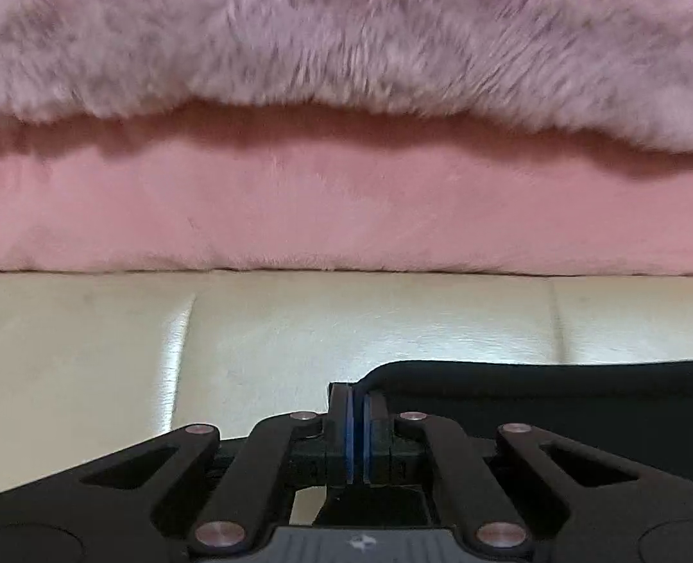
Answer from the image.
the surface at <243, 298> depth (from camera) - 23.9 centimeters
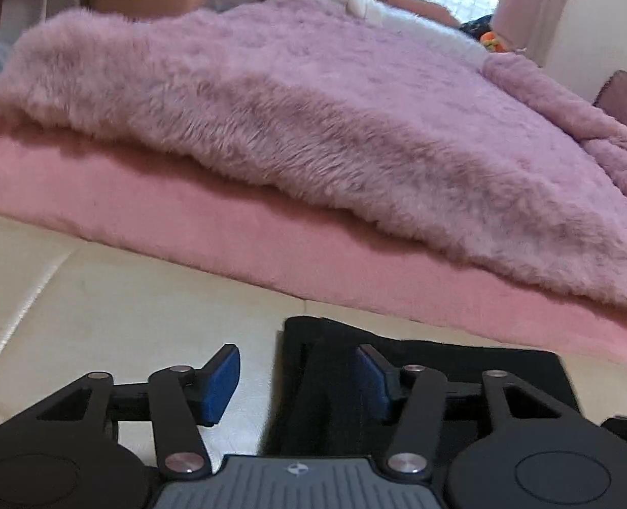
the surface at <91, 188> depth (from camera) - 28.3 centimeters
